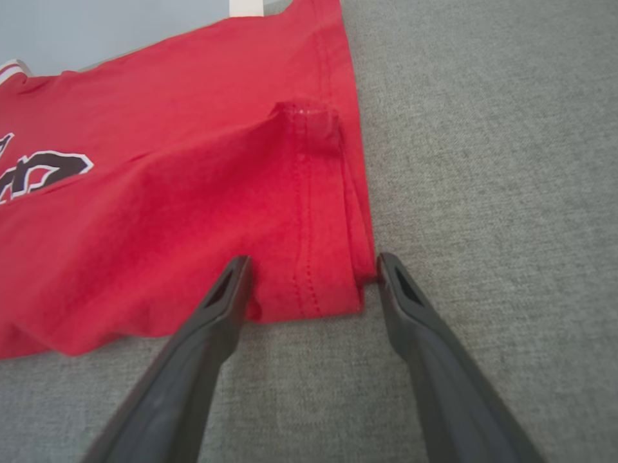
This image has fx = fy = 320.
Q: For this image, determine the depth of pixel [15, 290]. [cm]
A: 11.7 cm
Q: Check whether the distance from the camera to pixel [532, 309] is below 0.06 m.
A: no
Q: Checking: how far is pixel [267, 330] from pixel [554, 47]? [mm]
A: 177 mm
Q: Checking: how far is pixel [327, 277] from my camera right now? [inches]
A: 3.8 in
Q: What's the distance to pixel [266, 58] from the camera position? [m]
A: 0.185 m
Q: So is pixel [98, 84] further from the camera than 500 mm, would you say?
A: no
